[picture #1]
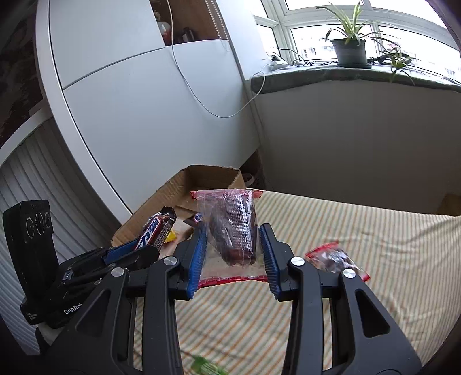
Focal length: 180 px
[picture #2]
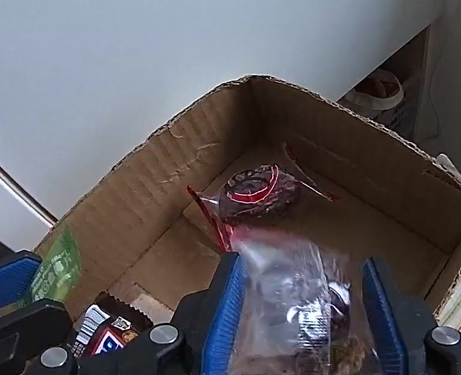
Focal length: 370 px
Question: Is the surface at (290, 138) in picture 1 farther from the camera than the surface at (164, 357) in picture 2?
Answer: Yes.

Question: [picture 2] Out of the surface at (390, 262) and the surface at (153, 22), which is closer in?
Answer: The surface at (390, 262).

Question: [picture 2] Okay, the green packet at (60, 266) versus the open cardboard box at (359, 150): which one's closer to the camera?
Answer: The green packet.

